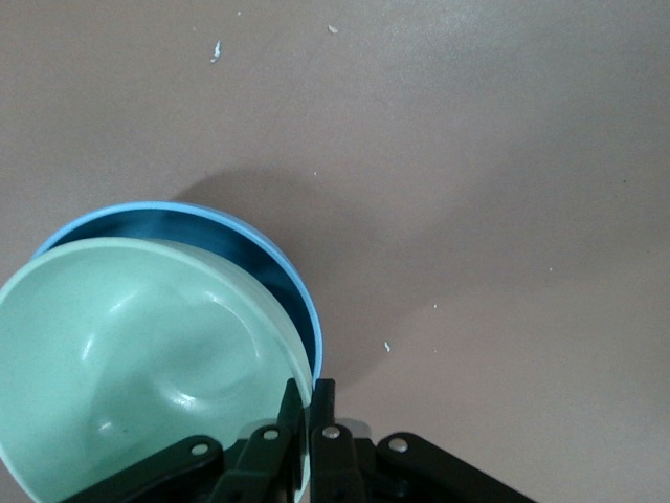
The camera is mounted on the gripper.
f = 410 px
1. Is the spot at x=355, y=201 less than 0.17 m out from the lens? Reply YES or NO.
NO.
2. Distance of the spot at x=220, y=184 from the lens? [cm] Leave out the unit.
21.3
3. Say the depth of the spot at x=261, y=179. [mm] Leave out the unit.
213
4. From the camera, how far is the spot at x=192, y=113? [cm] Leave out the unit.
20.4
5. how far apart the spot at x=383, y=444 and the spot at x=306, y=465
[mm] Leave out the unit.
39
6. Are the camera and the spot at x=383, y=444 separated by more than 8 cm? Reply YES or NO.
YES.
